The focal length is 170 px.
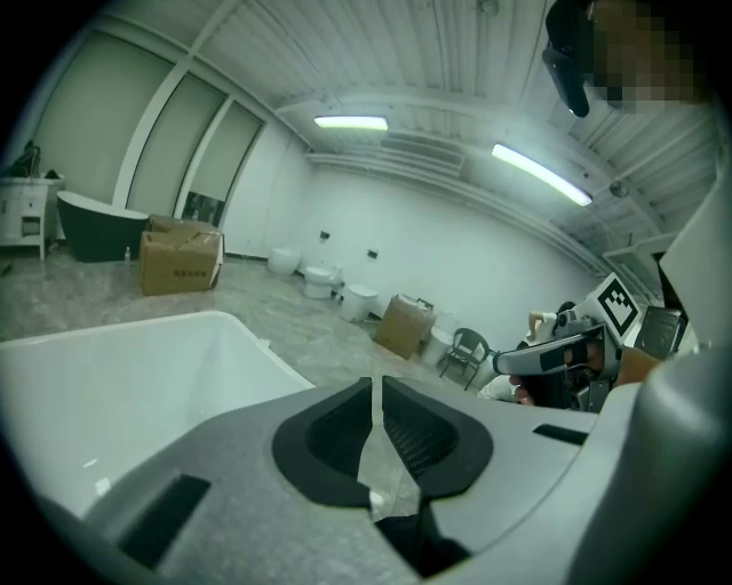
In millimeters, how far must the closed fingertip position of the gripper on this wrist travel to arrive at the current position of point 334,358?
1587

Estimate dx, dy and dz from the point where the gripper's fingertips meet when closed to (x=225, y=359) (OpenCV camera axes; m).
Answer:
(-0.570, 0.205, 0.426)

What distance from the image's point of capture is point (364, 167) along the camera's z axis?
2746 millimetres

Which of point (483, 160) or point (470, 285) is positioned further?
point (470, 285)

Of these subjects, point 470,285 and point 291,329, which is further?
point 470,285

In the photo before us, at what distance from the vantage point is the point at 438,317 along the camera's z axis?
2.471 m

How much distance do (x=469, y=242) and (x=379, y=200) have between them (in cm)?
171.6

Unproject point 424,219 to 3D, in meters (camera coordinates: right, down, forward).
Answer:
(0.905, -1.217, 2.665)

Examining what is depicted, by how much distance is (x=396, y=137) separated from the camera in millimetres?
1930

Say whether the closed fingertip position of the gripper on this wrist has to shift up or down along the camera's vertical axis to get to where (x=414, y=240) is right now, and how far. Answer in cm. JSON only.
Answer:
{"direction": "up", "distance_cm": 92.7}

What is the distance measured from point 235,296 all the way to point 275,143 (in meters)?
2.928

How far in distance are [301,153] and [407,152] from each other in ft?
7.702

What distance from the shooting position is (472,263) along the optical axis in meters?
2.451

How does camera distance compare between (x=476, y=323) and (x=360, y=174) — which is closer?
(x=476, y=323)

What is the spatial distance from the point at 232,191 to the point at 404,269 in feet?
10.841

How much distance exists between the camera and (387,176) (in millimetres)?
2783

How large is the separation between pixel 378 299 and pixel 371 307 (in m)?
0.265

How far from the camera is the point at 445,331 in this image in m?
2.372

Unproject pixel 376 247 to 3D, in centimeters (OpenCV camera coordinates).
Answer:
(11.8, -80.3, 295.2)

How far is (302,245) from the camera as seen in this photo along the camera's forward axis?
3485 mm

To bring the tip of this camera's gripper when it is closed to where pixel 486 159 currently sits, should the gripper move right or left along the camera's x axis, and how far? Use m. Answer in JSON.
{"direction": "right", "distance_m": 1.520}

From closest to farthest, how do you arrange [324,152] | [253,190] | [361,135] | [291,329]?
[291,329] < [361,135] < [253,190] < [324,152]

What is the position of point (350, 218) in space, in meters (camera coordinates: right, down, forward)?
(-0.368, -1.408, 3.097)

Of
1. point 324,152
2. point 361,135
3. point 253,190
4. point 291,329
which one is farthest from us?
point 324,152

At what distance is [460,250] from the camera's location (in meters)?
2.505

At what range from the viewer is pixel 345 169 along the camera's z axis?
3085 millimetres

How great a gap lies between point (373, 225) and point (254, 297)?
221.6 centimetres
